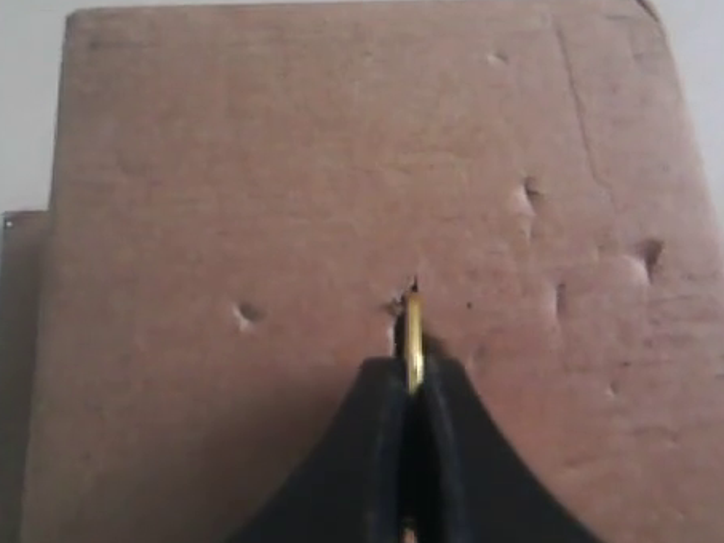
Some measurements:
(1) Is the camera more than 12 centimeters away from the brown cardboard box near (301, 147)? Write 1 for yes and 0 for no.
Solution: 1
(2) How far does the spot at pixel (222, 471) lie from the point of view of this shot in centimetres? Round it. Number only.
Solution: 14
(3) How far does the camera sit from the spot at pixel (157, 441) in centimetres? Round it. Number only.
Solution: 14
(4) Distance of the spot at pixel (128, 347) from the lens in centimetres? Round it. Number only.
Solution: 15
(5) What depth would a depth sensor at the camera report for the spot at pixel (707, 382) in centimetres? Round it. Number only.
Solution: 15
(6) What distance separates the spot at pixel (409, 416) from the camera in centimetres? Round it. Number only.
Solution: 10
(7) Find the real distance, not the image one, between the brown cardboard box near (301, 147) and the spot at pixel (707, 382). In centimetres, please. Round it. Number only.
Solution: 9
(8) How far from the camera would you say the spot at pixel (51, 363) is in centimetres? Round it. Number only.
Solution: 15
